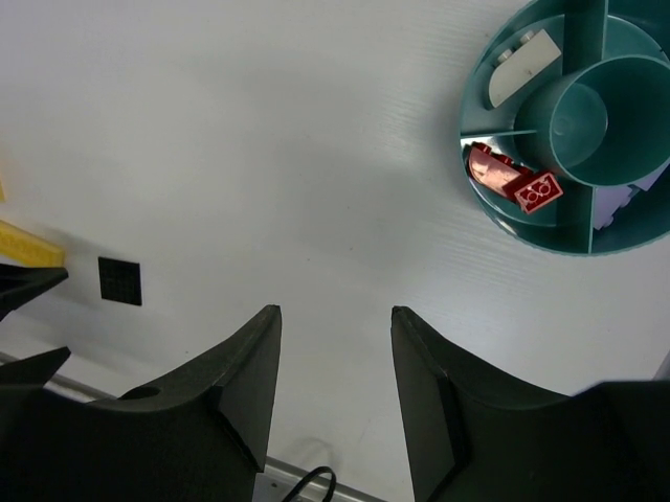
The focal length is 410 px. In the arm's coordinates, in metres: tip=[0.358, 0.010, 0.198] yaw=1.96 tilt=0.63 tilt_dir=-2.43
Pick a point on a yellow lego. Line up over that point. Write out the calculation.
Yellow lego: at (22, 246)
Where the gripper would land: (392, 217)
Offset right in the picture ≈ -0.388 m
Offset up in the picture ≈ -0.043 m
Picture right, in the arm's axes = (cos(yaw), sin(yaw)) = (cos(1.96), sin(1.96)) = (-0.379, 0.925)
Picture up, in the arm's axes = (-sin(yaw), cos(yaw)) = (-0.925, -0.379)
Move = offset right × picture right + offset up × picture up = -0.388 × (-0.379, 0.925) + (-0.043) × (-0.925, -0.379) = (0.187, -0.343) m
Goal = tip + move = (0.358, 0.010) + (0.187, -0.343) = (0.545, -0.333) m
Distance to move = √(0.187² + (-0.343)²) = 0.391 m
Already lined up (within 0.02 m)? 0.391 ≥ 0.02, so no
